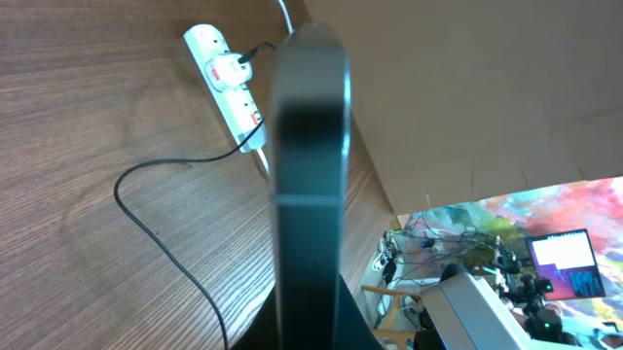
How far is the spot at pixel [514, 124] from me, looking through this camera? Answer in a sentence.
Measured from the camera, the spot at pixel [514, 124] is 0.694 m away.
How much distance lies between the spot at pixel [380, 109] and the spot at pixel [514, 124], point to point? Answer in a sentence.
Taking depth into account, the spot at pixel [380, 109] and the spot at pixel [514, 124] are 0.304 m apart.
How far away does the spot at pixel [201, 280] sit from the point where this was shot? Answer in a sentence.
In this image, the depth of the spot at pixel [201, 280] is roughly 0.411 m.
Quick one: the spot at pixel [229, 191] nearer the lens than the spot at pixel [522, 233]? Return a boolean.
true
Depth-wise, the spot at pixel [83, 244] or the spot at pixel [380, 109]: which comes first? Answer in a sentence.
For the spot at pixel [83, 244] versus the spot at pixel [380, 109], closer to the camera is the spot at pixel [83, 244].
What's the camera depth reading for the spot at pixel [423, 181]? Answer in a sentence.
The image puts the spot at pixel [423, 181] at a depth of 0.847 m.
